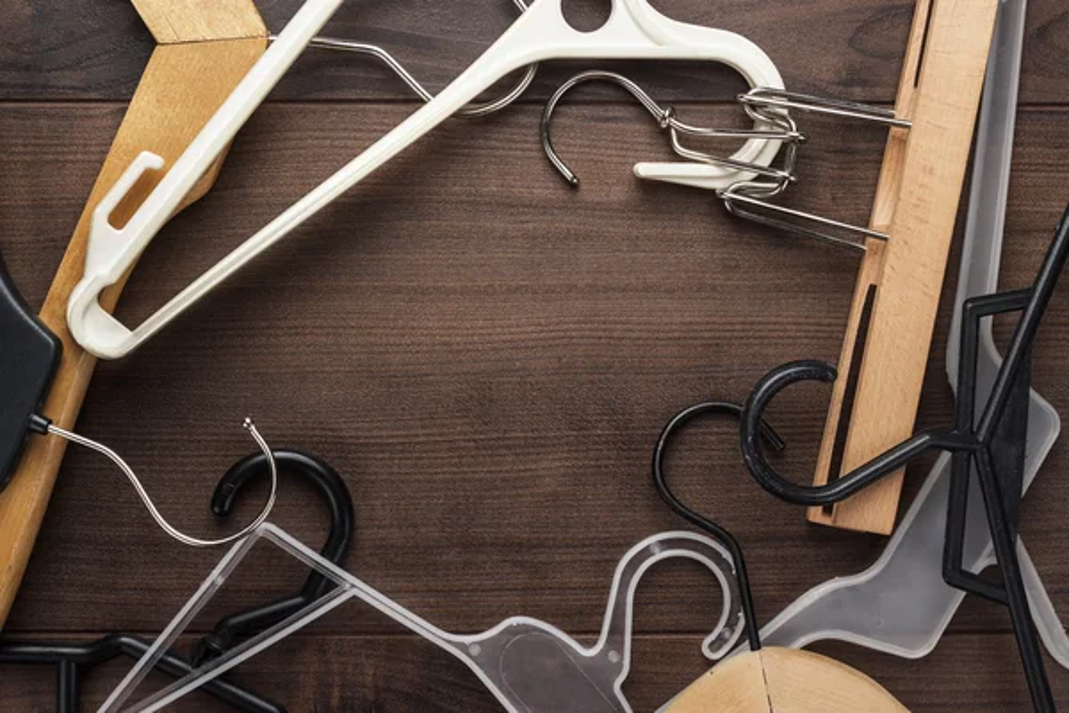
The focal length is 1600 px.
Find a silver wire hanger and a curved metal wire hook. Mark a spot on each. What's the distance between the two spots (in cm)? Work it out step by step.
Silver wire hanger: at (763, 175), depth ≈ 64.1 cm
Curved metal wire hook: at (676, 131), depth ≈ 64.8 cm
Offset across the image ≈ 3.9 cm
Depth offset = 64.8 − 64.1 = 0.7 cm
Straight-line distance = √(offset across the image² + depth offset²) = √(3.9² + 0.7²) = 4.0 cm
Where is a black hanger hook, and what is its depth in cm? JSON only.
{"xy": [702, 519], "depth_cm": 64.0}
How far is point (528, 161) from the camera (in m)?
0.654
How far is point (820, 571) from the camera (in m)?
0.664
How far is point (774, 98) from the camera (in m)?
0.628
